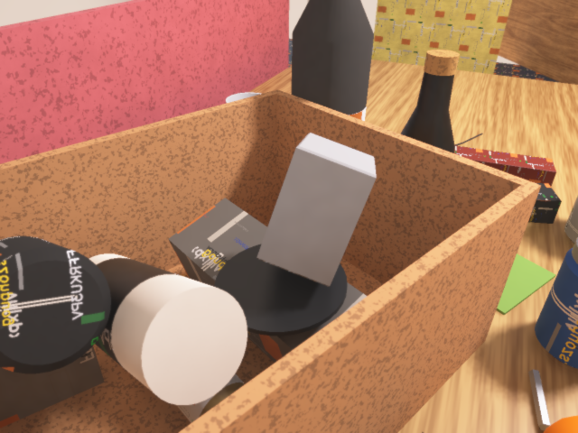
Find the depth of the coaster at (279, 295). Answer in a sentence. The coaster at (279, 295) sits 34 centimetres from the camera.
Check if the bottle at (171, 330) is closer to camera than the block at (318, 208). Yes
In this picture, how far from the camera is pixel (44, 191)? Answer in a sentence. Pixel (44, 191) is at a depth of 38 centimetres.
Along the viewing direction, how far away is pixel (108, 125)? Answer in a sentence. From the viewpoint of this photo, pixel (108, 125) is 80 centimetres away.
Using depth, how far is the block at (318, 208) from pixel (22, 152)? Answer in a sentence. Pixel (22, 152) lies at a distance from the block at (318, 208) of about 54 centimetres.
Is pixel (567, 188) in front of pixel (325, 317), as seen from the camera? No
